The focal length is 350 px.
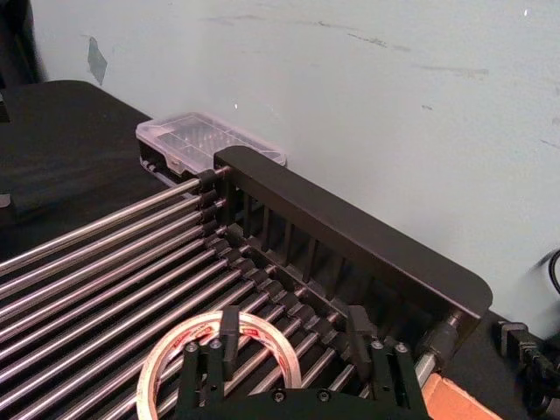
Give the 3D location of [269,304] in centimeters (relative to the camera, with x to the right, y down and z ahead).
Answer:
(-1.0, 6.9, 26.3)

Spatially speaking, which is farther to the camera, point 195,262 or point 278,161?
point 278,161

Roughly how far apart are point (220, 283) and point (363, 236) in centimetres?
12.0

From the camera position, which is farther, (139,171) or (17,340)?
(139,171)

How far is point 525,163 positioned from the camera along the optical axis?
0.225 meters

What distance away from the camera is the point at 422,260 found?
0.201 metres

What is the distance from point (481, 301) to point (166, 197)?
0.210 m

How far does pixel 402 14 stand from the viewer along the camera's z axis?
0.786 feet

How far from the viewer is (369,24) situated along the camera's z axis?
25.8 cm

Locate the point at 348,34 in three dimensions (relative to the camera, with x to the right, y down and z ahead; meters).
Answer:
(0.053, -0.144, 0.273)

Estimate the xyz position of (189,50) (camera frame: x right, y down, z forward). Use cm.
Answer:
(-11.2, -20.0, 41.5)

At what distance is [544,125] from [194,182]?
238 millimetres

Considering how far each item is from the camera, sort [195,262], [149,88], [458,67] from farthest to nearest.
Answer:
[149,88]
[195,262]
[458,67]

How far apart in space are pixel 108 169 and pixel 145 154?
0.178 feet

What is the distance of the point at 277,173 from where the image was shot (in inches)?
10.40

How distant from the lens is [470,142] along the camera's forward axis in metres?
0.243

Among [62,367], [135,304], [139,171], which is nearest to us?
[62,367]

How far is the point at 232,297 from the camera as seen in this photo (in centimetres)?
26.0

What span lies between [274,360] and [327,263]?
76mm

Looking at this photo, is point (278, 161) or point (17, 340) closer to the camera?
point (17, 340)

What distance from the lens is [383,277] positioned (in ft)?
0.674

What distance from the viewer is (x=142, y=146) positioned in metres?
0.391

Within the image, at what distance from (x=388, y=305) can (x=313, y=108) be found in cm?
19.5
